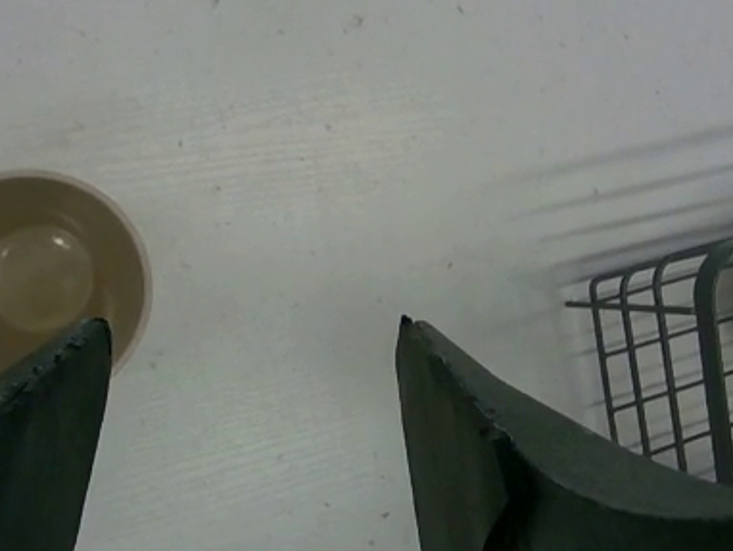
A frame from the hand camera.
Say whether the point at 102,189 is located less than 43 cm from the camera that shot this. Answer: yes
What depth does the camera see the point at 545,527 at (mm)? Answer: It's roughly 76 mm from the lens.
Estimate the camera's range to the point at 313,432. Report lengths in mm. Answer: Somewhere near 381 mm.
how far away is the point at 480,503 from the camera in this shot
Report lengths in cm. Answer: Its depth is about 9.4 cm.
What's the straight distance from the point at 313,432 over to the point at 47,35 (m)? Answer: ~0.230 m
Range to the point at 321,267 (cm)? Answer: Estimated at 37.8 cm.
